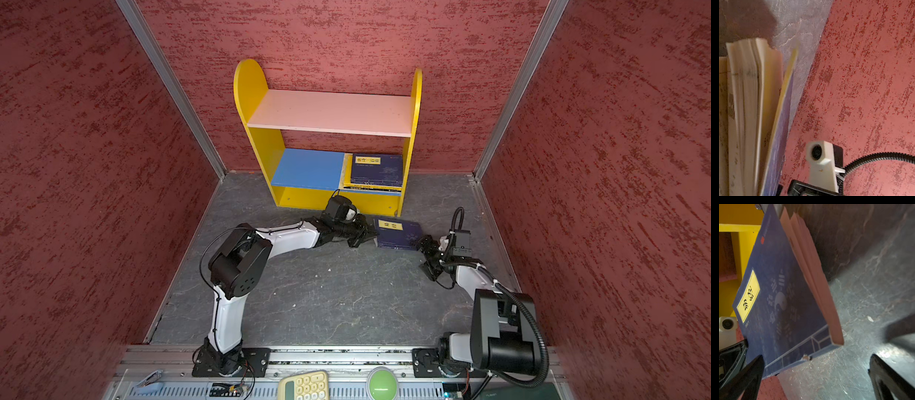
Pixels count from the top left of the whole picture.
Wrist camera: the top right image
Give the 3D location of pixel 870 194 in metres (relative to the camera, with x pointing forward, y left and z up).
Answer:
(0.584, -0.127, -0.232)

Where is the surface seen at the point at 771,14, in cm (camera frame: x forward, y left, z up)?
(22.7, 5.1, 8.8)

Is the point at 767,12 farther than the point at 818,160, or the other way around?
the point at 818,160

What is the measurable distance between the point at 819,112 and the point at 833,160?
0.961ft

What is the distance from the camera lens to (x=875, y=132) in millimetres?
576

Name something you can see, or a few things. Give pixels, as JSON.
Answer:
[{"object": "navy book", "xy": [744, 113]}]

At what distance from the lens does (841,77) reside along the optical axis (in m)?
0.581

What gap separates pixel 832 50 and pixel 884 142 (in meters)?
0.249

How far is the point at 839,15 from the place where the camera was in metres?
0.573

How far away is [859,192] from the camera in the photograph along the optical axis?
58.9 centimetres

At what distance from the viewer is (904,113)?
22.18 inches

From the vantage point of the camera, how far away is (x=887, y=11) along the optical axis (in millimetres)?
557

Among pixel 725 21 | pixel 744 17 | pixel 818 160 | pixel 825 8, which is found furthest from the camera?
pixel 825 8

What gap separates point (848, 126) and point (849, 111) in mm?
39

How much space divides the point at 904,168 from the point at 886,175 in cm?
4.4

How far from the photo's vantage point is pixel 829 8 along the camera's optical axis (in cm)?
48.6

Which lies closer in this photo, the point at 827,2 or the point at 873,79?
the point at 827,2

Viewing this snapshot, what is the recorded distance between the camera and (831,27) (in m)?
0.578
